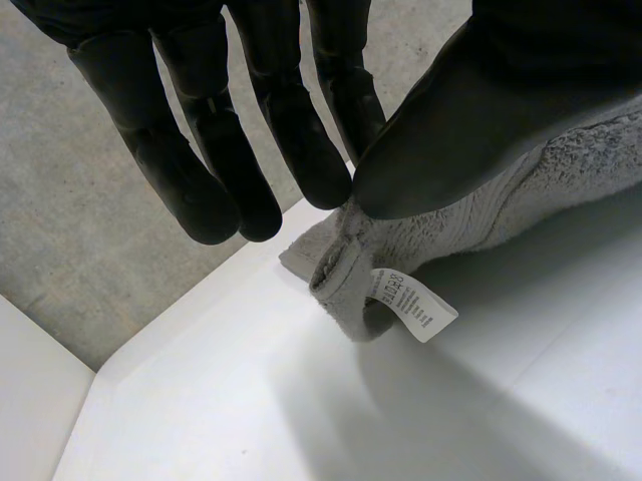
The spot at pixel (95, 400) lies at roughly 50 centimeters from the camera.
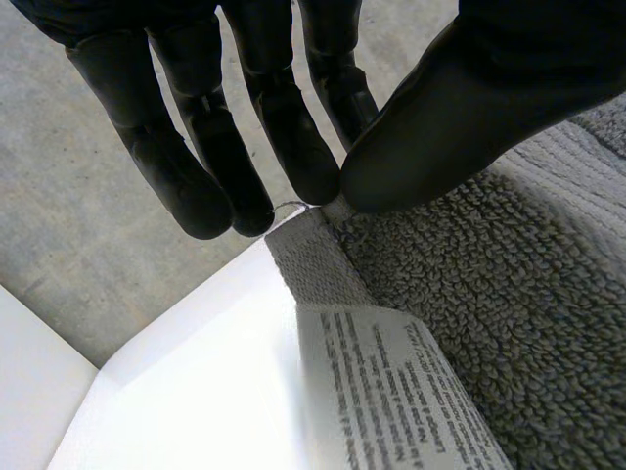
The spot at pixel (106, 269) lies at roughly 52 centimeters from the camera.
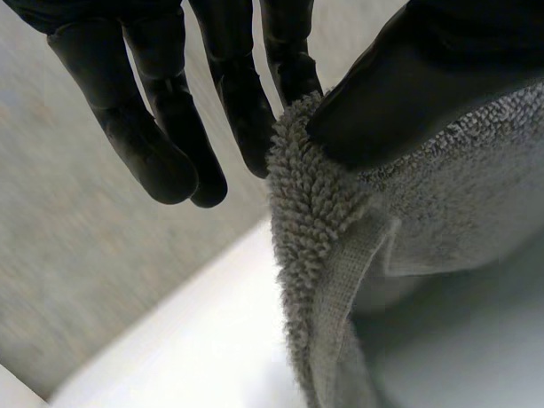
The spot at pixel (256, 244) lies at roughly 64 centimeters from the camera.
